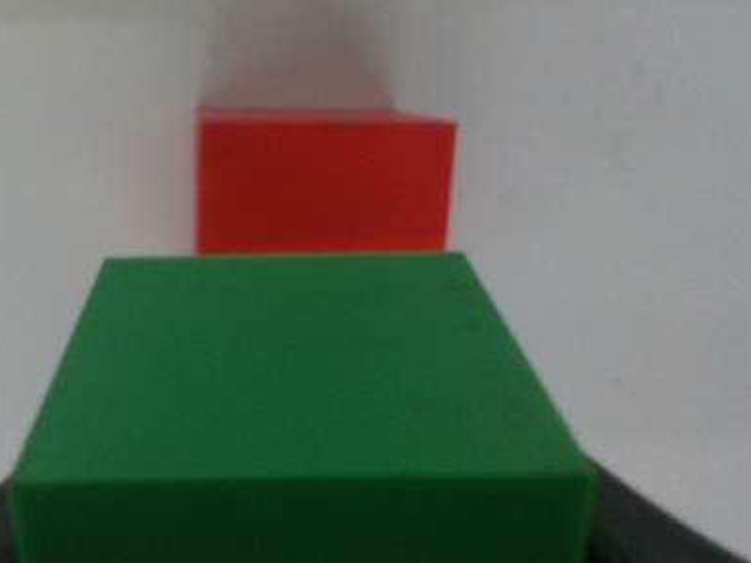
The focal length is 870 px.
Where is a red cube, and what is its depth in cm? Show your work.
Pixel: (321, 181)
Edge pixels: (196, 181), (450, 181)
Size in the image = 450 - 196 = 254 px
Actual size: about 5.1 cm
Depth = focal length * actual size / size in the image = 870 * 5.1 / 254 = 17.5 cm
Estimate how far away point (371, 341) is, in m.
0.108
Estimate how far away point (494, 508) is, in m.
0.084
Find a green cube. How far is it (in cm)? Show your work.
Pixel: (300, 452)
Edge pixels: (31, 433), (567, 433)
Size in the image = 567 - 31 = 536 px
Actual size: about 5.5 cm
Depth = focal length * actual size / size in the image = 870 * 5.5 / 536 = 8.9 cm
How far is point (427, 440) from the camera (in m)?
0.089
